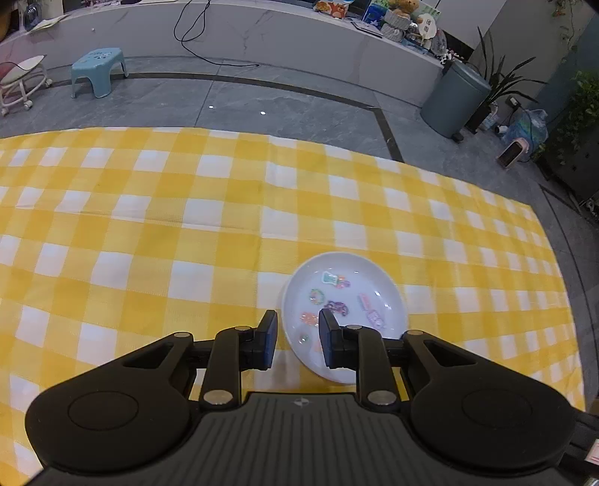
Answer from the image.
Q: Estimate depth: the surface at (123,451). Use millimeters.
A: approximately 36mm
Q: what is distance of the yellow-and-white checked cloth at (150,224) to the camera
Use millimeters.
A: approximately 190mm
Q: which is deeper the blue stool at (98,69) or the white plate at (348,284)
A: the blue stool
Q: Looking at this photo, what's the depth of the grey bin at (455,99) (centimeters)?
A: approximately 107cm
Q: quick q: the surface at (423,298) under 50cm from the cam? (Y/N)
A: Y
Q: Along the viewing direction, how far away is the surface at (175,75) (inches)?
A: approximately 37in
